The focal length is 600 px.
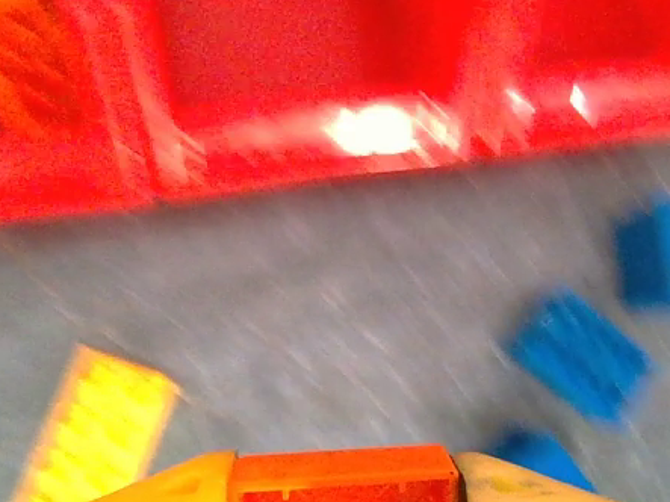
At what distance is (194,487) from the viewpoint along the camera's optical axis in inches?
3.11

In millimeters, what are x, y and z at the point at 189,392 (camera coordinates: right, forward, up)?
(-55, 224, -53)

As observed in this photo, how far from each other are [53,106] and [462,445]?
0.20m

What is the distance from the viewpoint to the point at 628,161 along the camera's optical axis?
10.64 inches

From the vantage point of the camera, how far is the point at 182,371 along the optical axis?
0.740ft

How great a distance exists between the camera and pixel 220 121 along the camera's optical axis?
0.656 ft

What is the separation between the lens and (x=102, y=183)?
7.91 inches

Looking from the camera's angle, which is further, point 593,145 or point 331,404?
point 593,145

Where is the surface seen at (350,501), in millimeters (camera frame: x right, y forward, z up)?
(2, 77, -33)

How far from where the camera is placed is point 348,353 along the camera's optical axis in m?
0.23

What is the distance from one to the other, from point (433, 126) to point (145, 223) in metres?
0.12

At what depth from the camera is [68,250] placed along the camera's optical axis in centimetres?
23.0

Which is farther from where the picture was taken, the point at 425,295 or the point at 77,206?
the point at 425,295

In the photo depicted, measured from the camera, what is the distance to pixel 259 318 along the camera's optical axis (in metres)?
0.23

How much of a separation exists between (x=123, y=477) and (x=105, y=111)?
12.4 cm

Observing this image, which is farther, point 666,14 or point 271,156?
point 666,14

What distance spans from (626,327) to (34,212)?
0.24 metres
